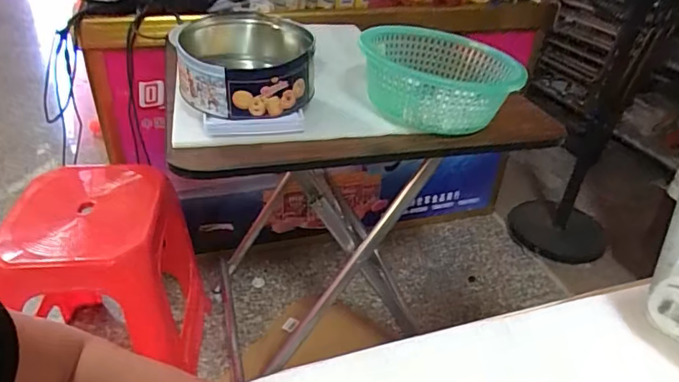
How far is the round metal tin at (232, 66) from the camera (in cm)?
70.6
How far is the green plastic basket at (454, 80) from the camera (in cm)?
74.4
